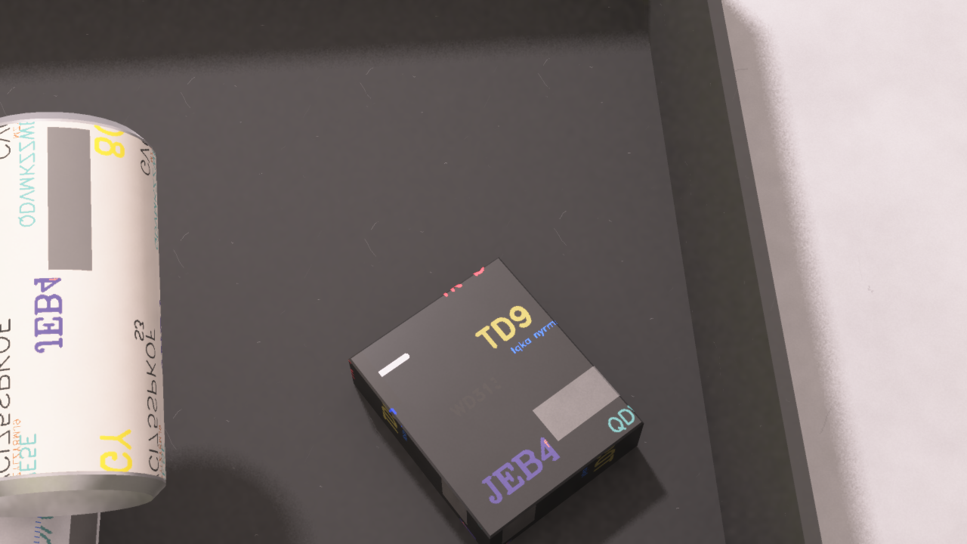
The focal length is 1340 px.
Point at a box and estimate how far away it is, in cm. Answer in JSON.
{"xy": [495, 403], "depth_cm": 51.9}
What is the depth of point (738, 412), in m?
0.484
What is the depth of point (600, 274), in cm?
57.5
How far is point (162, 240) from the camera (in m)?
0.583
